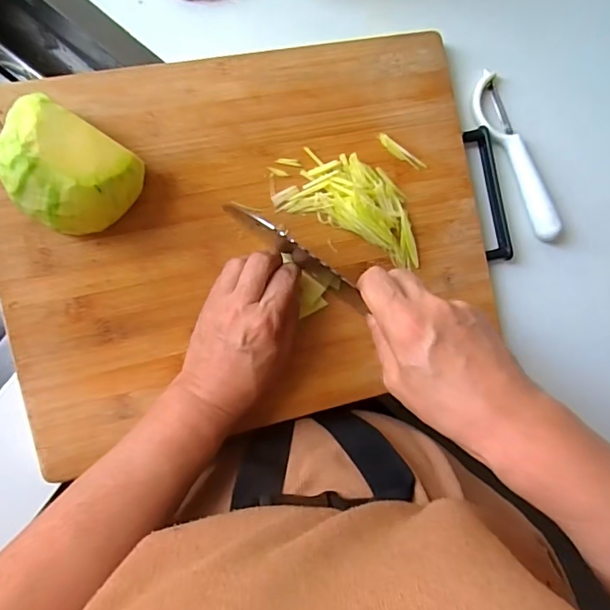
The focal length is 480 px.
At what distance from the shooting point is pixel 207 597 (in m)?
0.195

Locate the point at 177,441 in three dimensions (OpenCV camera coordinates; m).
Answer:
(-0.083, 0.088, 0.308)

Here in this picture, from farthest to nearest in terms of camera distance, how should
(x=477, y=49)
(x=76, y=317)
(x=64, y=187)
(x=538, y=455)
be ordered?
(x=477, y=49) → (x=76, y=317) → (x=64, y=187) → (x=538, y=455)

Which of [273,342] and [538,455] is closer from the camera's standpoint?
[538,455]

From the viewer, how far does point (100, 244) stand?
355 mm

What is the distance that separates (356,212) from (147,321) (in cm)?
18.2

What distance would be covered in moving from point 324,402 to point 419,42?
0.314m

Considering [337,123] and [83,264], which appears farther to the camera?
[337,123]

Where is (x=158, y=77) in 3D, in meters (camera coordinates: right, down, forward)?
(-0.112, -0.175, 0.364)

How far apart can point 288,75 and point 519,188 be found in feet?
0.757

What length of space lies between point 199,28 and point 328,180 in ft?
0.559

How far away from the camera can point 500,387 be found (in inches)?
10.06

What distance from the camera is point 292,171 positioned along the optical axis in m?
0.382

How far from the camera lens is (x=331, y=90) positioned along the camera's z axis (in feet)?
1.275

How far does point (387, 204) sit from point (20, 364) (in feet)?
0.997

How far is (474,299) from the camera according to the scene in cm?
41.7

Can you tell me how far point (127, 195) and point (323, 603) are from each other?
10.74 inches

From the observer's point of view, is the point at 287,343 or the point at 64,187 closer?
the point at 64,187

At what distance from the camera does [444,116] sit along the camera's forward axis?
0.408 m

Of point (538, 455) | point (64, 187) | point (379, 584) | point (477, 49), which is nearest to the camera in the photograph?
point (379, 584)

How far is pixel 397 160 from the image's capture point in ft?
1.311

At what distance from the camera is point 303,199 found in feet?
1.252

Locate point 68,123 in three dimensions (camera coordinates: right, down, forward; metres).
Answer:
(-0.149, -0.114, 0.299)
